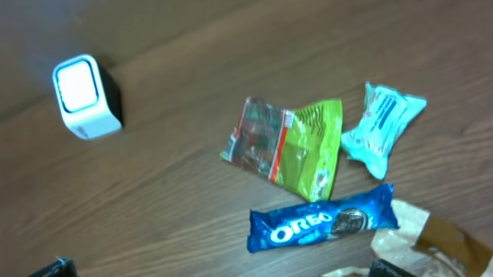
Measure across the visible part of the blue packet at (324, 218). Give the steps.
Real size ≈ 17.7 cm
Endpoints: (250, 232), (390, 206)
Size in the image = √((390 − 250)² + (232 − 206)²) = 142 px
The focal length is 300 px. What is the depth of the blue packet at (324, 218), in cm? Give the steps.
Depth = focal length × real size / size in the image = 300 × 17.7 / 142 = 37.4 cm
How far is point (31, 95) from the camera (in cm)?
64.0
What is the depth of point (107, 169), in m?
0.540
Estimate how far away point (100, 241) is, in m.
0.497
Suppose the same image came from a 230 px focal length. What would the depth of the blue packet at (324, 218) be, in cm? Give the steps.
Depth = focal length × real size / size in the image = 230 × 17.7 / 142 = 28.7 cm
